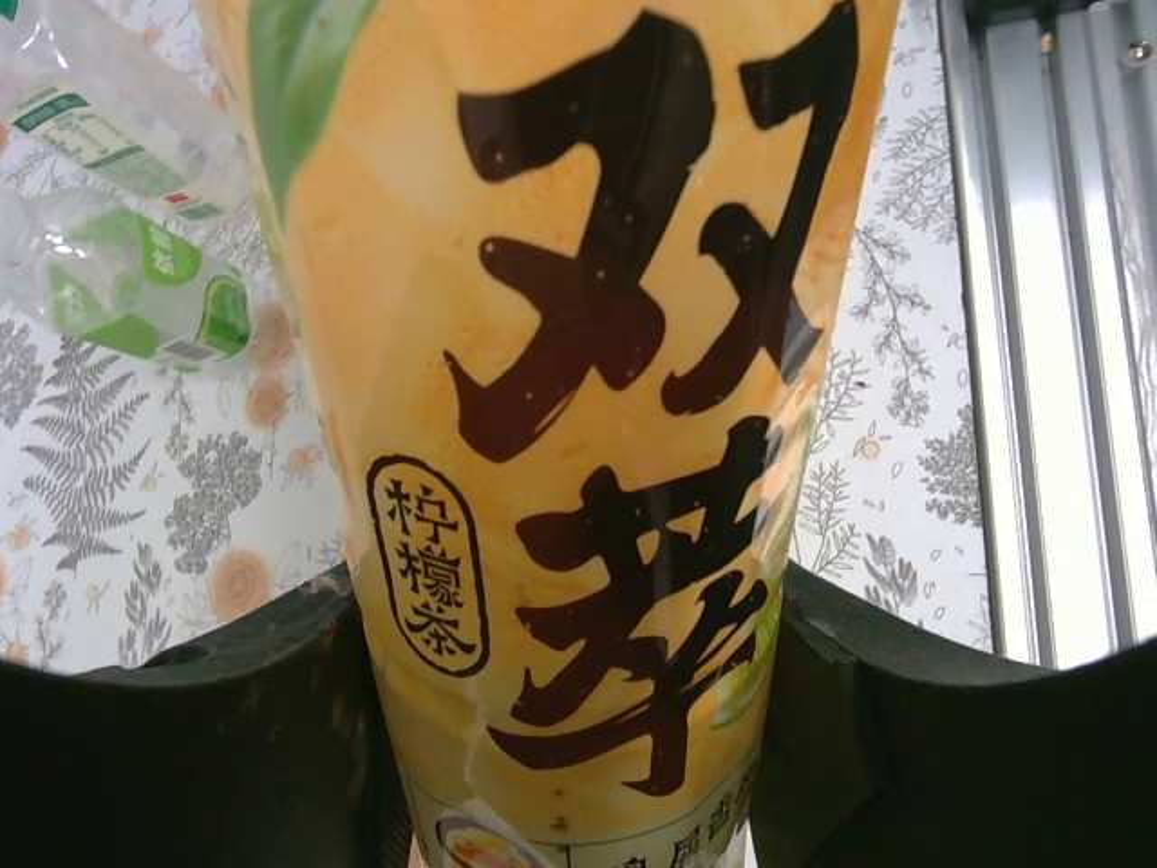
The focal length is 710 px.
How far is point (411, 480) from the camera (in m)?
0.063
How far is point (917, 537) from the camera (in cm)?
31.3
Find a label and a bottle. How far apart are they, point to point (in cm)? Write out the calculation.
Label: pixel (183, 320), depth ≈ 35.3 cm
Bottle: pixel (85, 89), depth ≈ 33.0 cm
Offset in the image plane ≈ 11.0 cm
Depth offset = 35.3 - 33.0 = 2.3 cm
Total distance = √(offset in the image plane² + depth offset²) = √(11.0² + 2.3²) = 11.2 cm
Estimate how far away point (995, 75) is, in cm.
33.7
